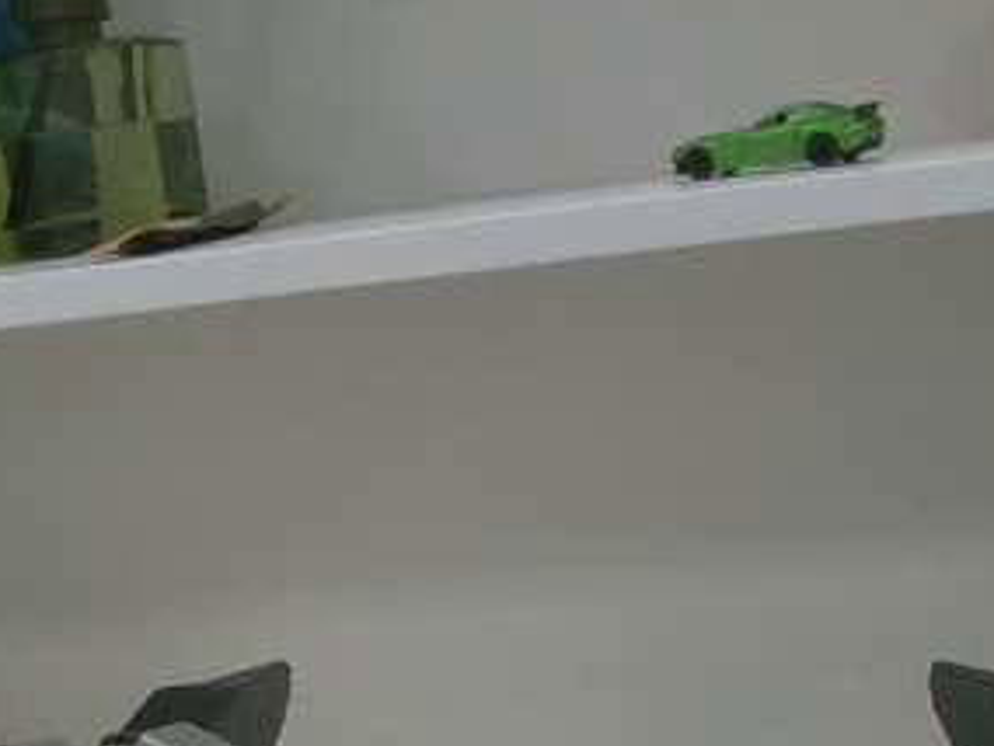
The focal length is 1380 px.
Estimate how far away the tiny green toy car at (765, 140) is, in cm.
52.1
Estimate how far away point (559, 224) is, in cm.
46.4
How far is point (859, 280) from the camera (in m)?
0.693
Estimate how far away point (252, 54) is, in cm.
70.1
